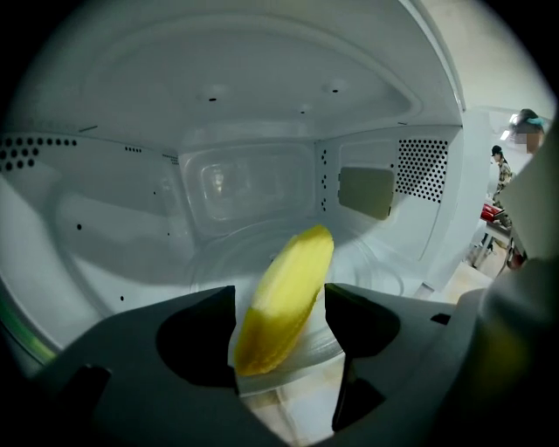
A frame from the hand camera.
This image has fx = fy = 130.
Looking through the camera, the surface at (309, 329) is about 3.8 inches away.
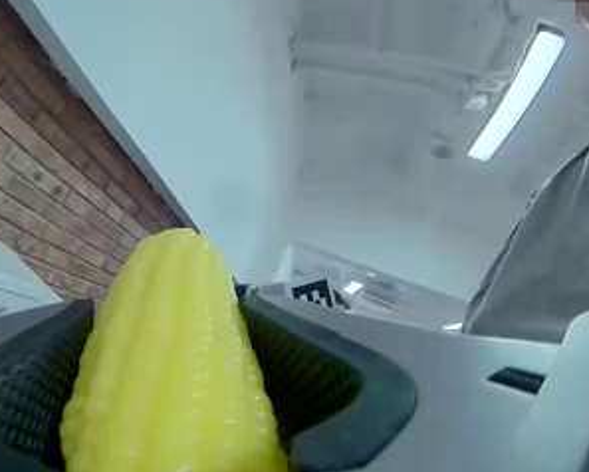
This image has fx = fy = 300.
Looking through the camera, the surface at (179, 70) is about 28.6 inches away.
